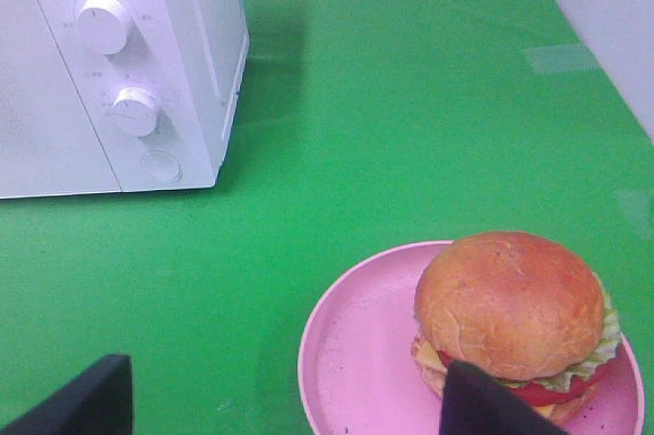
Prompt: The round button seen at (x=104, y=23) or the pink plate seen at (x=371, y=409): which is farther from the fingertips of the gripper?
Response: the round button

Prompt: Give the horizontal direction the burger seen at (x=509, y=304) has to move in to be centred in the image.
Response: left

Prompt: Tell me: right or left, which direction moves the gripper toward the microwave seen at (x=61, y=96)?
Response: left

Prompt: To get to the microwave seen at (x=61, y=96), which way along the depth axis does the burger seen at (x=509, y=304) move, closer to the camera or farther from it?
Response: farther

Prompt: Considering only the image's vertical axis, to reach the burger seen at (x=509, y=304), which way does the microwave seen at (x=61, y=96) need to move?
Response: down

